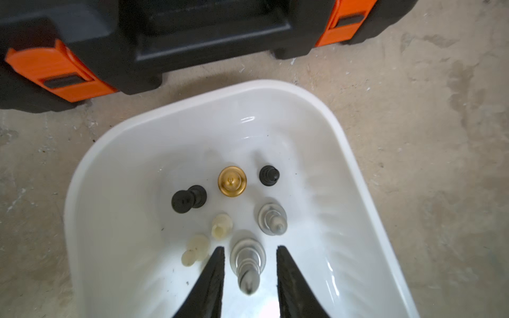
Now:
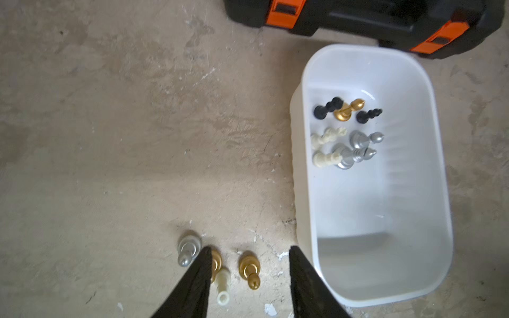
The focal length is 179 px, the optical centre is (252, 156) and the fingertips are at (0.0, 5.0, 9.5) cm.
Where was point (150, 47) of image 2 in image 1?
out of view
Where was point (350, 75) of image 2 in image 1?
[209, 132]
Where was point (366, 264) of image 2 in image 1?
out of view
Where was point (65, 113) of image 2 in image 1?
out of view
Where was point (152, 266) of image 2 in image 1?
out of view
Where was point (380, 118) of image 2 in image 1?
[298, 166]
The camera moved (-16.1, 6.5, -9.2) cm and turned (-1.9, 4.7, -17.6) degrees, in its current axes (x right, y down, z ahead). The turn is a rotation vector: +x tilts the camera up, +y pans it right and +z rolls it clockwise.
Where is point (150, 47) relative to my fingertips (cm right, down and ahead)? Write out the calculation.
In image 1: out of view, so can't triangulate
Estimated depth: about 22.0 cm
Right of the camera: about -12.6 cm
Down from the camera: about -12.5 cm
Offset = (right, down, depth) - fingertips = (-12.6, -12.5, 22.0) - (0.0, 5.0, 9.5) = (-12.6, -17.5, 12.5) cm
If I closed now, would that point be between the fingertips? no
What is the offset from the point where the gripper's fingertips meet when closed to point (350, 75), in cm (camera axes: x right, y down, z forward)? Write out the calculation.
In image 1: (209, 132)
Lens distortion: small
Corrected for the turn = (209, 132) rotated by (1.9, -4.7, 17.6) degrees = (204, 111)
Parallax in x = 204 - 350 = -146 px
Pixels from centre = 204 - 252 = -48 px
Depth = (focal length * move right - pixels from centre * move ahead) / parallax = (179 * (-16.1) - (-48) * (-9.2)) / (-146) = (-2881.9 - 441.6) / (-146) = -3323.5 / (-146) = 22.8 cm
Right of the camera: about 12.6 cm
Down from the camera: about -9.6 cm
Offset = (right, down, depth) - fingertips = (12.6, -9.6, 22.8) - (0.0, 5.0, 9.5) = (12.6, -14.6, 13.3) cm
If I closed now, would that point be between the fingertips? no
